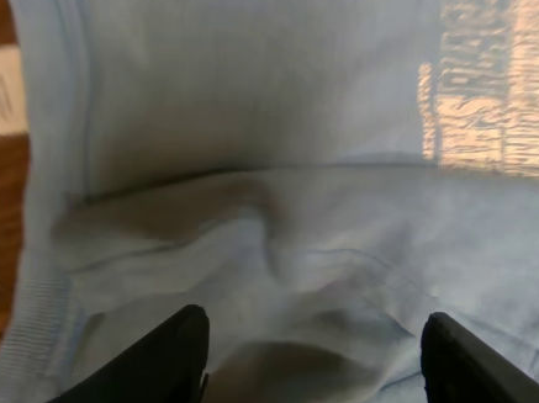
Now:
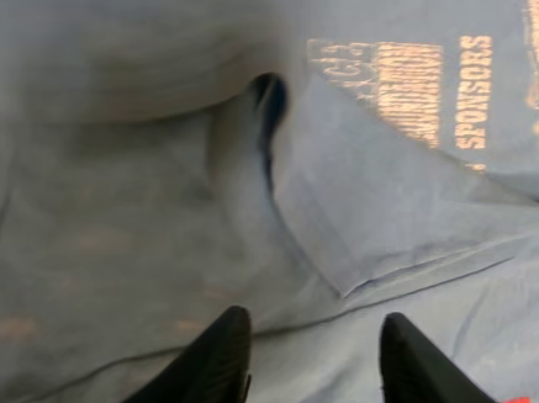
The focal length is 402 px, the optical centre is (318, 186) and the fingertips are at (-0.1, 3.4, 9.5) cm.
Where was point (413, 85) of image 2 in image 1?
out of view
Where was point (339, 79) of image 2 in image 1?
[473, 28]
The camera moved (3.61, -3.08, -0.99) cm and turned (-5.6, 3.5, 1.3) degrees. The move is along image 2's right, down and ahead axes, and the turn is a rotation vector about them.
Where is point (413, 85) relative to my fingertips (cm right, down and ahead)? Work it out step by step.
In image 1: out of view, so can't triangulate
Depth ≈ 14.9 cm
Right of the camera = (x - centre x) × depth / focal length = (413 - 318) × 14.9 / 402 = 3.5 cm
Down from the camera = (y - centre y) × depth / focal length = (85 - 186) × 14.9 / 402 = -3.7 cm
From the fingertips = (right, down, depth) - fingertips = (3.5, -3.7, 14.9) - (-0.1, 3.4, 9.5) = (3.6, -7.1, 5.4) cm
Between the fingers? no
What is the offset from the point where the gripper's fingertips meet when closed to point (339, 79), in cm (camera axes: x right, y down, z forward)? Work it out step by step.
In image 1: (473, 28)
Lens distortion: small
With the camera's turn undone = (473, 28) rotated by (5.6, -3.5, -1.3) degrees = (447, -19)
Parallax in x = 447 - 339 = 108 px
Pixels from centre = 447 - 318 = 129 px
Depth = (focal length × move right - pixels from centre × move ahead) / parallax = (402 × 3.61 - 129 × (-0.99)) / 108 = (1451.22 - (-127.71)) / 108 = 1578.93 / 108 = 14.6 cm
Right of the camera = (x - centre x) × depth / focal length = (339 - 318) × 14.6 / 402 = 0.8 cm
Down from the camera = (y - centre y) × depth / focal length = (79 - 186) × 14.6 / 402 = -3.9 cm
From the fingertips = (right, down, depth) - fingertips = (0.8, -3.9, 14.6) - (-0.1, 3.4, 9.5) = (0.9, -7.3, 5.1) cm
Between the fingers? no
